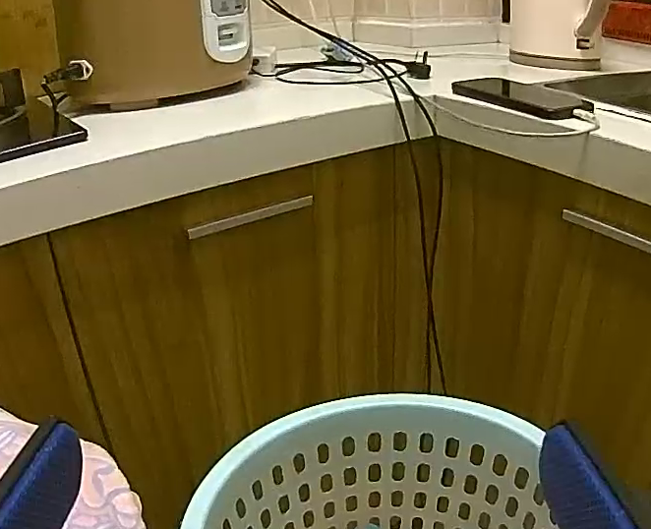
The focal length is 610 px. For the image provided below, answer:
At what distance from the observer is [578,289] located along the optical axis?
58.6 centimetres

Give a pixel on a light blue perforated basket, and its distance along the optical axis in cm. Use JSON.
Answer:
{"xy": [388, 452], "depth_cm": 45.3}

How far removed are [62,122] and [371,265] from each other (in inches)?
15.54

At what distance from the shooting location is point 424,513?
0.469 meters

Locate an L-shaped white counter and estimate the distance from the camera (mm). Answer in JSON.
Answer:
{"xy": [220, 159], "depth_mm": 549}

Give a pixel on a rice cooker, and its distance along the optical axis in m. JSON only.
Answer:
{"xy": [152, 7], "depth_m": 0.617}

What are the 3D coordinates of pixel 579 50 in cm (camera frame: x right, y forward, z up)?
(39.3, 83.7, 33.0)

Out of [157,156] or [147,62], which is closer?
[157,156]

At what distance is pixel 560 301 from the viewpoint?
24.14 inches

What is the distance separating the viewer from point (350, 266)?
0.705 meters

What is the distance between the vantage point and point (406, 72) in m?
0.784

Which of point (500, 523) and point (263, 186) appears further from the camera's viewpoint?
point (263, 186)

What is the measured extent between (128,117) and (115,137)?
0.091 m

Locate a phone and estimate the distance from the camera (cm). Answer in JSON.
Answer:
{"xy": [524, 95], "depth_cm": 59.3}

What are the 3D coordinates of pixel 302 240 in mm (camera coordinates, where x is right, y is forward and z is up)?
(-25, 652, 26)

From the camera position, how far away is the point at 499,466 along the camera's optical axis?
1.371 feet

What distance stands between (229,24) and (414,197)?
29.8 cm

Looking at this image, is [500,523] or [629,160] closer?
[500,523]

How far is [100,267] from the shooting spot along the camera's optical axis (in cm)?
53.0

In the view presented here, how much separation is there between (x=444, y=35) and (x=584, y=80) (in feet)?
1.504

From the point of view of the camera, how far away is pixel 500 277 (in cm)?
67.8
